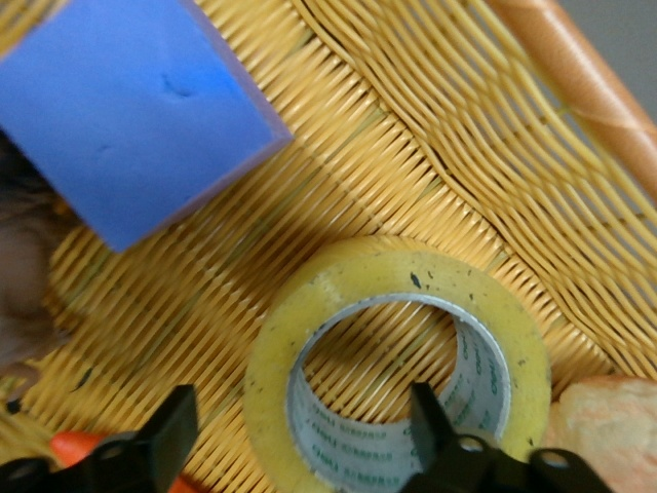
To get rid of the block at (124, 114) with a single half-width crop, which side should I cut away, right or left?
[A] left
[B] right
[A]
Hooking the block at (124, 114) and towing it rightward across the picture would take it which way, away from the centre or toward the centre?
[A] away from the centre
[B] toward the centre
[B]
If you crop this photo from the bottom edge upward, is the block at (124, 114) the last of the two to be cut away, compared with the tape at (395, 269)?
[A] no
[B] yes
[B]
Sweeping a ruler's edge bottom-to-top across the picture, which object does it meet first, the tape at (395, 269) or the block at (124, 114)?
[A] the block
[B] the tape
[B]
